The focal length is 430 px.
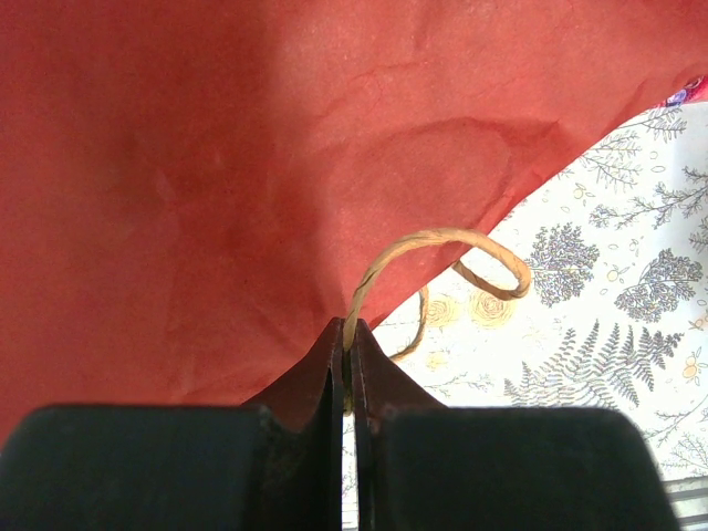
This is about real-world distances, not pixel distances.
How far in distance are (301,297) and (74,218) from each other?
0.362ft

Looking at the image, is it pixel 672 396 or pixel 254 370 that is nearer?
pixel 254 370

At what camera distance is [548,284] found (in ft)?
1.050

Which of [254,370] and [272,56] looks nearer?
[272,56]

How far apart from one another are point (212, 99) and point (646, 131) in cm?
29.3

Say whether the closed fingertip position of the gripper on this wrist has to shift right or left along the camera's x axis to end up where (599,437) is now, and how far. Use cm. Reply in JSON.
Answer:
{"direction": "right", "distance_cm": 2.2}

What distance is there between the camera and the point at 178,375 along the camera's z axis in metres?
0.217

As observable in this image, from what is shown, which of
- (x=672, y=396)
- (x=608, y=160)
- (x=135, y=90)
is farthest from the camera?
(x=672, y=396)

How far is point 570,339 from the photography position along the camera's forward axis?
0.334m

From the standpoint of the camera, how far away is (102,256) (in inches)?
8.03

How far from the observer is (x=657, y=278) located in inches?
13.08

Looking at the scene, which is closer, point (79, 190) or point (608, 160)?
point (79, 190)

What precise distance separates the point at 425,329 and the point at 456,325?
0.078 feet

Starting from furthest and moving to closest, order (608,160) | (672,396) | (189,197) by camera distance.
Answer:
(672,396) → (608,160) → (189,197)

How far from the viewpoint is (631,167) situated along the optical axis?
0.307m

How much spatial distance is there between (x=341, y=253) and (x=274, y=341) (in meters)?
0.055

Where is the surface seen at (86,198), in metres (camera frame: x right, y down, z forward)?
(-0.124, -0.034, 0.195)

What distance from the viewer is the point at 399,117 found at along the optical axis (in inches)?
8.00

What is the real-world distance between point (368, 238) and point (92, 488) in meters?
0.185

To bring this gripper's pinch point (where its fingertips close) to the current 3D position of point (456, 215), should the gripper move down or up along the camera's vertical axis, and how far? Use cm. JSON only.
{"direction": "up", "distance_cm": 4.6}

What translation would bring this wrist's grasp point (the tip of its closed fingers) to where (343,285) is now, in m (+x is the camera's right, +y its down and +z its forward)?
(-0.003, -0.012, 0.062)

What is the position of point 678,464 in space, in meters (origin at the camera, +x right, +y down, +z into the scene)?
(0.290, 0.173, 0.382)

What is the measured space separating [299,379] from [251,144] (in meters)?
0.142

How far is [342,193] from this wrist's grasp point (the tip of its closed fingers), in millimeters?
83

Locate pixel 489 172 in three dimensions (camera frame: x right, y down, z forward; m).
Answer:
(0.064, -0.048, 0.206)

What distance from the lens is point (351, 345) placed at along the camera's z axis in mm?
122

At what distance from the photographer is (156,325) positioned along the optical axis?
21.4 centimetres
